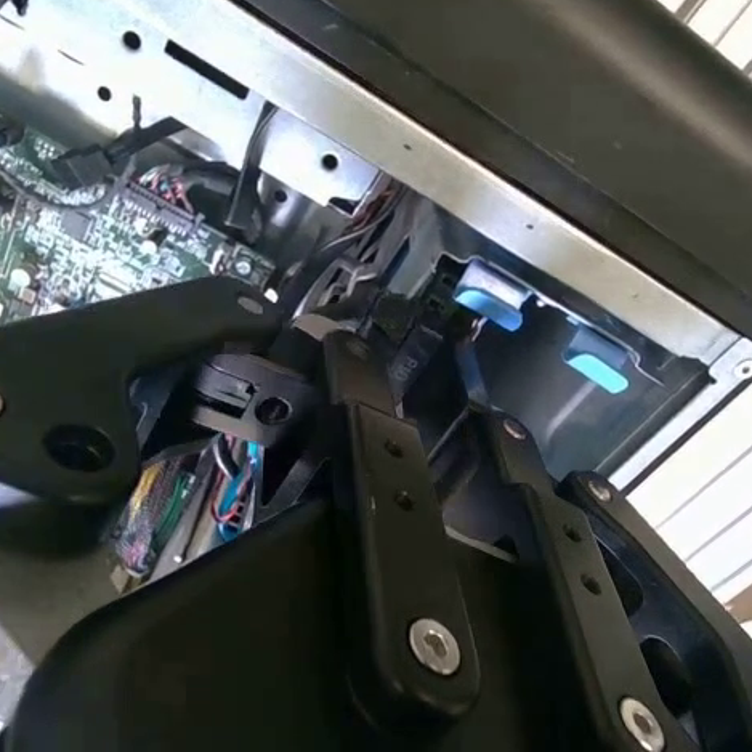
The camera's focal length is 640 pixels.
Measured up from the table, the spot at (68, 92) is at 0.00 m.
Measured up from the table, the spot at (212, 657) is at 0.25 m.
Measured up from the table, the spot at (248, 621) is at 0.24 m.
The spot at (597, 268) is 0.17 m above the table.
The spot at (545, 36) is 0.17 m above the table.
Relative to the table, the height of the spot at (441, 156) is 0.16 m.
